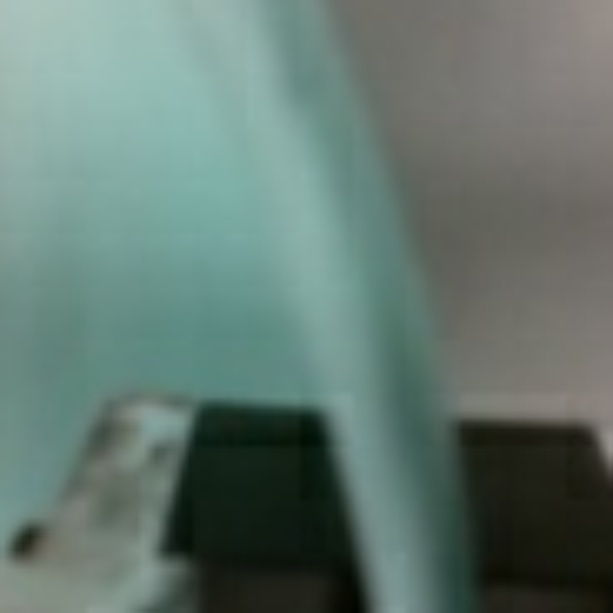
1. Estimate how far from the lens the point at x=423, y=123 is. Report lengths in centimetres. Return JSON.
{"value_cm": 12.8}
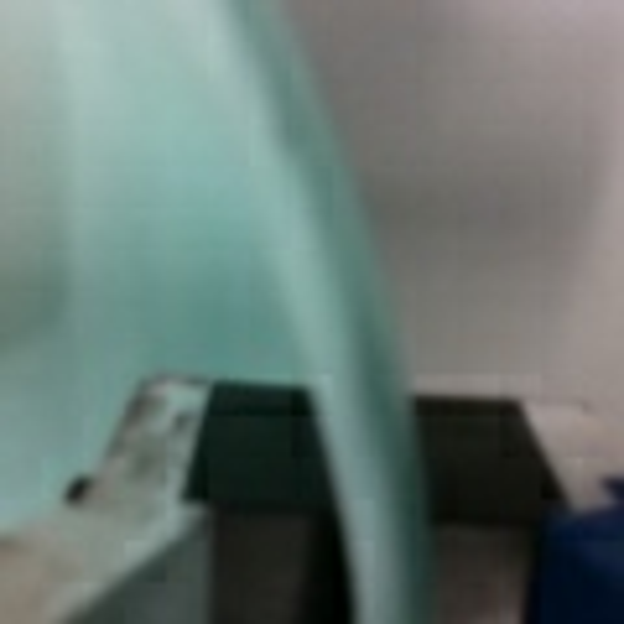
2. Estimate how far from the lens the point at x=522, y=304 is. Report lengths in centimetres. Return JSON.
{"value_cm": 16.6}
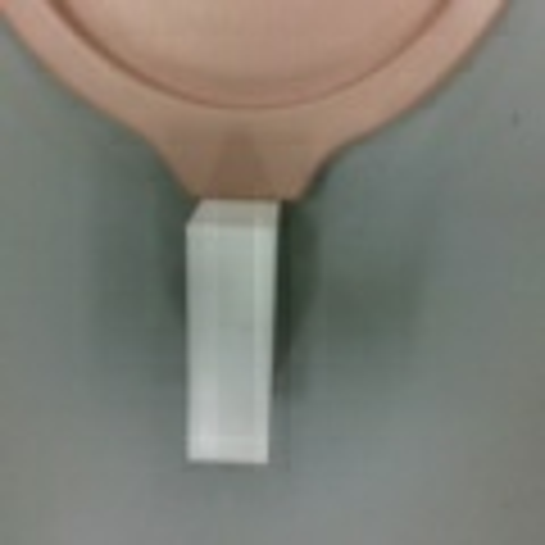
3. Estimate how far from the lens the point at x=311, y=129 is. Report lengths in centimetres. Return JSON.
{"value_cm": 16.1}
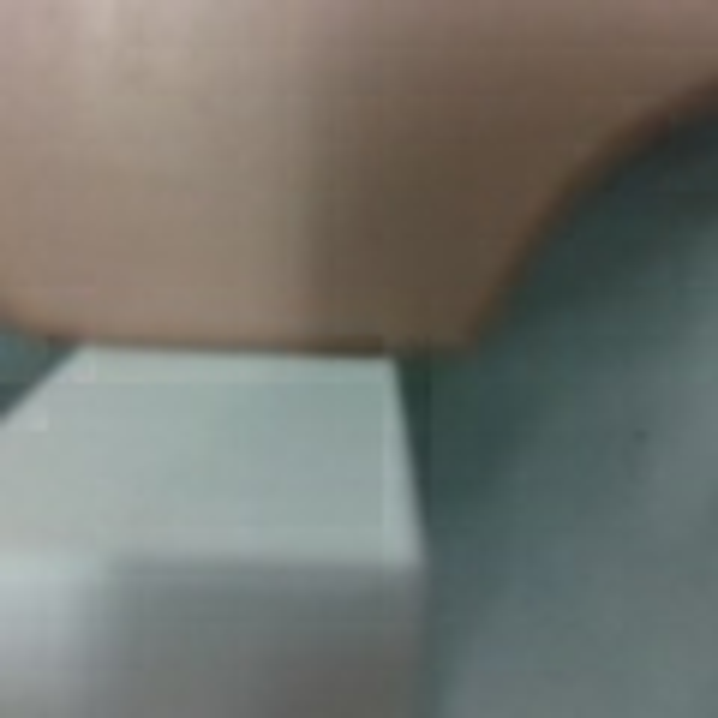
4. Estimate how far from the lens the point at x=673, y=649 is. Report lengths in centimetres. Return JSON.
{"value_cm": 8.1}
